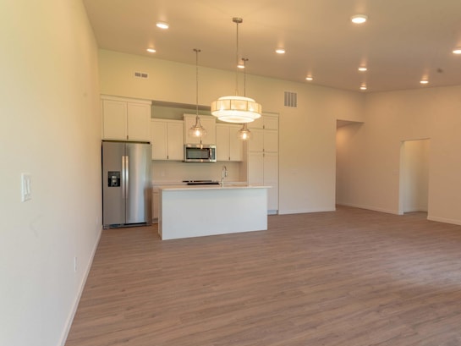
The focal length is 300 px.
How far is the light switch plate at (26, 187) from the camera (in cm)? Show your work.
Edges: (25, 173), (26, 201)
Physical size ≈ 13.9 cm
Size in pixels = sqrt((26 - 25)^2 + (201 - 173)^2) = 28 px
Distance = focal length * physical size / size in pixels = 300 * 13.9 / 28 = 148.9 cm
